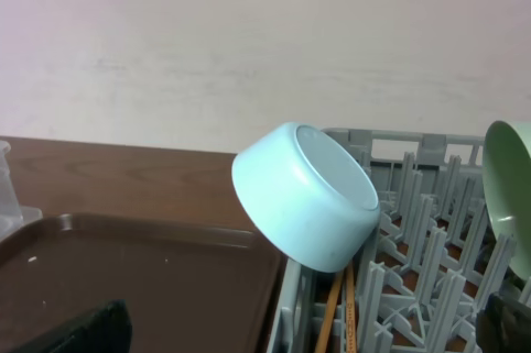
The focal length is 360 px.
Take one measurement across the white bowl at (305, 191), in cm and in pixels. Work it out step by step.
True span ≈ 9.9 cm
Edge pixels: (255, 143), (359, 246)
Apparent span = √((359 − 255)² + (246 − 143)²) = 146 px
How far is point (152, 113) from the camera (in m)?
0.622
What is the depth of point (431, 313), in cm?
30.2
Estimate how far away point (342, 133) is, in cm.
45.1
